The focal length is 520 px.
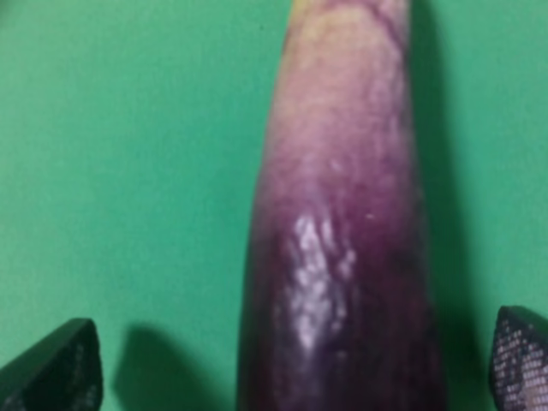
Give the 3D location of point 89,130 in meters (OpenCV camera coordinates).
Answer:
(-0.046, -0.019, 0.129)

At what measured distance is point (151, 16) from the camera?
0.130 metres

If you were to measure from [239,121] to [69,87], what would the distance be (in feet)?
0.141

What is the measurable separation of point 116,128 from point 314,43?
5.5cm

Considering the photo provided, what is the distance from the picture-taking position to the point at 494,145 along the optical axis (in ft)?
0.400

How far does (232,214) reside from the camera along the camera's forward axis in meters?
0.125

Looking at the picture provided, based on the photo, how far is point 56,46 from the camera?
0.131 metres

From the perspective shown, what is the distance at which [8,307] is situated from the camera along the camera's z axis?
0.128 meters

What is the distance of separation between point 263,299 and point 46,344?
0.136 feet

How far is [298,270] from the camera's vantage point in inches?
3.63

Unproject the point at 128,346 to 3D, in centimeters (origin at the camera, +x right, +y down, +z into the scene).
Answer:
(-3.5, 3.3, 12.5)

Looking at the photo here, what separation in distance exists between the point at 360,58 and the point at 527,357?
0.065 meters

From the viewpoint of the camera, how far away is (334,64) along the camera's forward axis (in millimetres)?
100

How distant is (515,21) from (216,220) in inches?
3.33

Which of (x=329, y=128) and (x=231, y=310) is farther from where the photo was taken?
(x=231, y=310)

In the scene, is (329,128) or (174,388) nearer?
(329,128)

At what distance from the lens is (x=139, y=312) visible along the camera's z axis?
0.412ft

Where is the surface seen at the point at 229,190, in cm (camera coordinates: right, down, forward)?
(-1.1, -0.4, 12.6)

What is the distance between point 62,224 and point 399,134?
0.271 ft

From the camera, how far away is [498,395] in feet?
0.364

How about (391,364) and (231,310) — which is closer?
(391,364)
